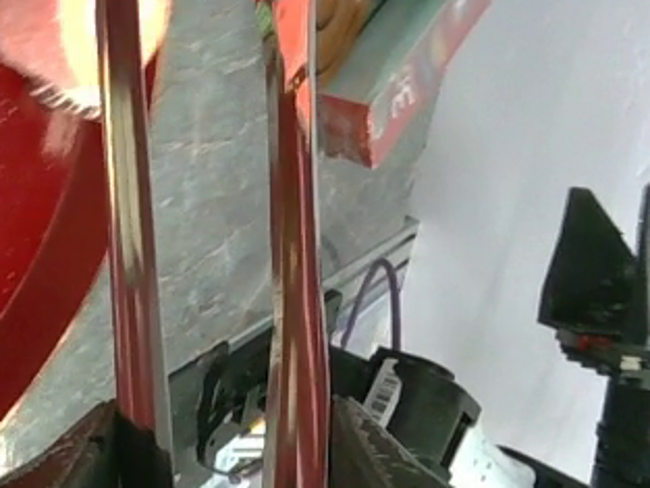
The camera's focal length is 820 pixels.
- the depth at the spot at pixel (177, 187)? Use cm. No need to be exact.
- ~40 cm
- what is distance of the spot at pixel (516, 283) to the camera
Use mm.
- ~840 mm
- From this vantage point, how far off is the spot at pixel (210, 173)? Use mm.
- ~431 mm
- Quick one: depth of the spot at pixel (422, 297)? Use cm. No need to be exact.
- ~89 cm
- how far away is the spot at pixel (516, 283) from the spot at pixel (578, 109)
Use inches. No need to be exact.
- ~7 in
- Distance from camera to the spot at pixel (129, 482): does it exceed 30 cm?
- no
